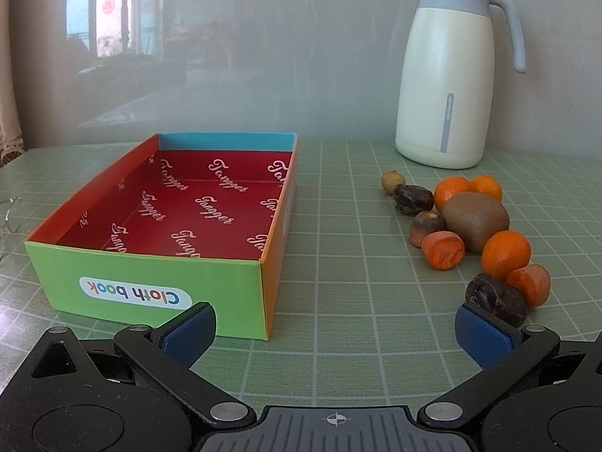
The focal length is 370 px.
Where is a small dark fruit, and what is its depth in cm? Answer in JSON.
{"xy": [428, 222], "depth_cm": 29.1}
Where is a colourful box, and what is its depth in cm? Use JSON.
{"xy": [185, 220], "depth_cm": 31.6}
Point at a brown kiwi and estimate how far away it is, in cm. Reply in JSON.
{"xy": [474, 216], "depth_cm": 28.1}
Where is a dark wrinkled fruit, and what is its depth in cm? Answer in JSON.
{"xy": [498, 298], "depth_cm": 19.8}
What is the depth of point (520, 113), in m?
0.552
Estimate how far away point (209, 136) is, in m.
0.378
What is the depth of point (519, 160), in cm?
51.5
